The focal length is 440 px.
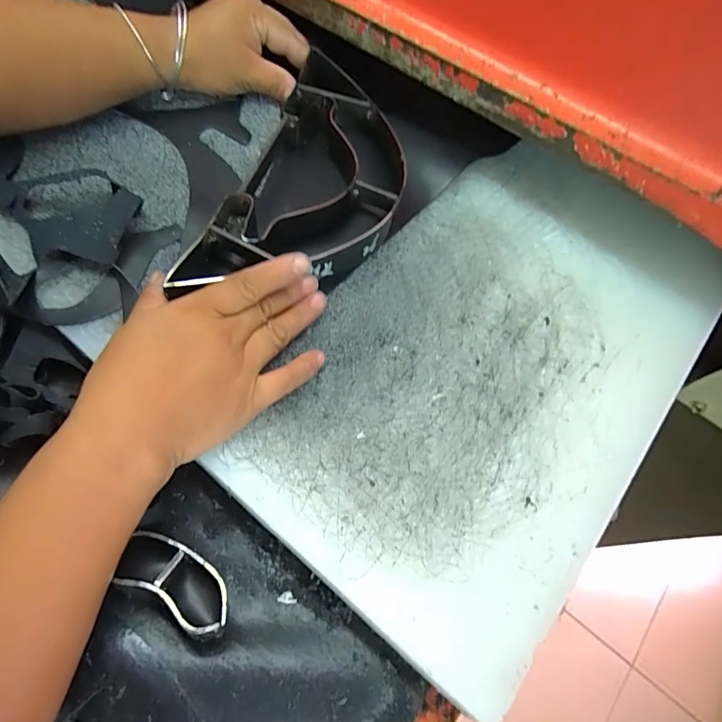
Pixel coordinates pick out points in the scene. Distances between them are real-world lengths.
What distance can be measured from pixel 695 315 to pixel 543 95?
0.653ft

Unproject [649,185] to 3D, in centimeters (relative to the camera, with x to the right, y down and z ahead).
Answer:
(19.4, -11.8, 33.2)

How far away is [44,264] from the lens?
0.972 ft

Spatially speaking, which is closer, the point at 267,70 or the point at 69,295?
the point at 69,295

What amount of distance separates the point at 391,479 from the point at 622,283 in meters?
0.242

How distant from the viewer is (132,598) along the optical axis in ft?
0.794

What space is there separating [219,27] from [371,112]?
5.46 inches

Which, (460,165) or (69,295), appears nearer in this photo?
(69,295)

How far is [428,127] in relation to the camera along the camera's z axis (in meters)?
0.389

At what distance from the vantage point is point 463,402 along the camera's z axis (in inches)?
11.93

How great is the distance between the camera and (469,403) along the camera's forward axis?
30.3 centimetres

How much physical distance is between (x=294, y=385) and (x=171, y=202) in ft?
0.625

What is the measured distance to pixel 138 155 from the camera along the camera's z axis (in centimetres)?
35.9

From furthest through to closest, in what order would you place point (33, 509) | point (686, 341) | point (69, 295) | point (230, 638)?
point (686, 341) → point (69, 295) → point (230, 638) → point (33, 509)

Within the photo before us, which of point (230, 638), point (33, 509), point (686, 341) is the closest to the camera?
point (33, 509)

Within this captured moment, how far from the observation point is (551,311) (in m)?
0.349

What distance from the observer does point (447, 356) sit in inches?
12.54

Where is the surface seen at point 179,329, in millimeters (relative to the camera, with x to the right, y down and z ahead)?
(-102, -17, 236)

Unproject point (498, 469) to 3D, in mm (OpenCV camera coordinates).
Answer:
(84, 69, 285)

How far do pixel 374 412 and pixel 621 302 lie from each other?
0.210 metres

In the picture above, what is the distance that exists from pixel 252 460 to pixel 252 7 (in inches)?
14.04

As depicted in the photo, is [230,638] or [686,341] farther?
[686,341]

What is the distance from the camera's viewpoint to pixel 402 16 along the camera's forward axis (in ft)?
1.180
